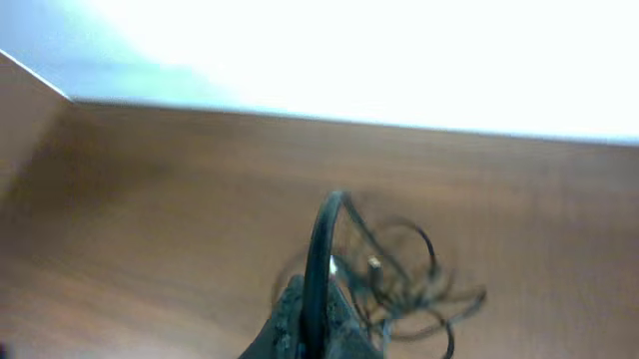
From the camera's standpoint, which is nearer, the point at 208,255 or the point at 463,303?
the point at 463,303

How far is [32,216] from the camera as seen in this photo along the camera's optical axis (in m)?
0.743

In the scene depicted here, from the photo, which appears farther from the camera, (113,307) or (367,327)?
(113,307)

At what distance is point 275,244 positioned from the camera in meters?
0.578

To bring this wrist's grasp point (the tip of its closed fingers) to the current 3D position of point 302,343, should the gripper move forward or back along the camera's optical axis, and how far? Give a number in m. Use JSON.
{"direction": "back", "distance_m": 0.034}

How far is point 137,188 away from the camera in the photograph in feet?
2.321

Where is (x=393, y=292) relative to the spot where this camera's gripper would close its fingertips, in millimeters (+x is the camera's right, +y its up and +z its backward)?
(119, -142, -404)

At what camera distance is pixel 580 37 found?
1.245 ft

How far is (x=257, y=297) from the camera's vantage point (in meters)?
0.544

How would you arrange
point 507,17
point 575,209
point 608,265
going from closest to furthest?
1. point 507,17
2. point 608,265
3. point 575,209

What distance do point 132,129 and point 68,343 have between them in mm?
472

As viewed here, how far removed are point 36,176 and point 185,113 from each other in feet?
1.353

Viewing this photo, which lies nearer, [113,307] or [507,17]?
[507,17]

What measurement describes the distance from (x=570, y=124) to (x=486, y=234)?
0.725 feet

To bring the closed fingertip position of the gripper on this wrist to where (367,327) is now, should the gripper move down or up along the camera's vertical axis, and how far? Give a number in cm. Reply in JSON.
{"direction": "down", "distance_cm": 19.0}

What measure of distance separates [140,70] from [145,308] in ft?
1.597

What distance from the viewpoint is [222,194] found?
650 mm

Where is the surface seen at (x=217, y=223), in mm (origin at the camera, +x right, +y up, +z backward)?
(-192, -88, -624)

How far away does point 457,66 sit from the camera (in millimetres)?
464

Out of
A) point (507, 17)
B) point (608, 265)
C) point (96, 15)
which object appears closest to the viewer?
point (507, 17)

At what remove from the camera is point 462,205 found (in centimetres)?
53.2

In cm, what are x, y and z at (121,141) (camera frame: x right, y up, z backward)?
(-47.7, 9.0, -78.6)

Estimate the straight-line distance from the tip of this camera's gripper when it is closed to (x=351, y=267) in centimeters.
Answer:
45.3

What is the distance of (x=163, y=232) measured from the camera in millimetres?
643

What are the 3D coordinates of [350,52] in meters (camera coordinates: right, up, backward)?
(0.052, 0.193, -0.495)

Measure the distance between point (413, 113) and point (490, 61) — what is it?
162mm

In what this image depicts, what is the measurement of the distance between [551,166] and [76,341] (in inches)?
34.77
